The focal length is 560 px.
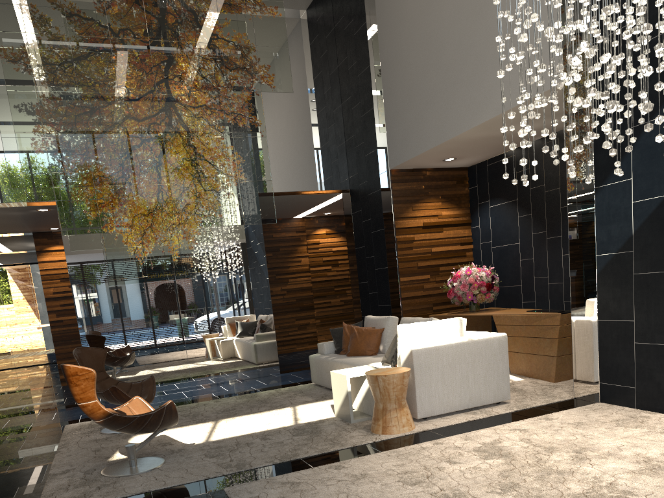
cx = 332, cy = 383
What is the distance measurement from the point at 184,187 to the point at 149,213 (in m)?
0.57

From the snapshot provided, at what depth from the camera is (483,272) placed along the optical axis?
7400 mm

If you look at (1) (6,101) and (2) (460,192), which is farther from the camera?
(2) (460,192)

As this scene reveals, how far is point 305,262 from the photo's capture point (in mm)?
11938

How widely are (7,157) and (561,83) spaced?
6128 millimetres

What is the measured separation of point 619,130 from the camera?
3.46 m

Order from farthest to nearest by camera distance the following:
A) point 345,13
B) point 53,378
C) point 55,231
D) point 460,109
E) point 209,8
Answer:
point 53,378
point 55,231
point 345,13
point 209,8
point 460,109

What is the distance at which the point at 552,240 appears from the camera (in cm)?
694

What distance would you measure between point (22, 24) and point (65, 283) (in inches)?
186

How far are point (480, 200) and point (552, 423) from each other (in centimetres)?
467

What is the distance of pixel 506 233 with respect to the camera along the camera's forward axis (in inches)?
303

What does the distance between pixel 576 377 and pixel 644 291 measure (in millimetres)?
1060

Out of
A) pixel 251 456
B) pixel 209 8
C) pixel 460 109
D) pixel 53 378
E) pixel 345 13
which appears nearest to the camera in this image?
pixel 251 456

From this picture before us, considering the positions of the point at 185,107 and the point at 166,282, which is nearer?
the point at 185,107

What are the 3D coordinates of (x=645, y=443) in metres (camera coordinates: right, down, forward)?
(2.13, 0.41, 3.80)

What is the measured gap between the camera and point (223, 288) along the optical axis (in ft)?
27.8

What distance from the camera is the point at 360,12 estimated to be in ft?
25.7

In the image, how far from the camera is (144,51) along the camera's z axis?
6.86m

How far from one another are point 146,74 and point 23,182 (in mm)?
1998

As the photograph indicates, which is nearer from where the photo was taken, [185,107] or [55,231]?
[185,107]

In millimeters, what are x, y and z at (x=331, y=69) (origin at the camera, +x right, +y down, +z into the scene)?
(-5, -4877, 8695)

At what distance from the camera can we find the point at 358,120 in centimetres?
838

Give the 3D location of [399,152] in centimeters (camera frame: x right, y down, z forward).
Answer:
(90, -309, 748)
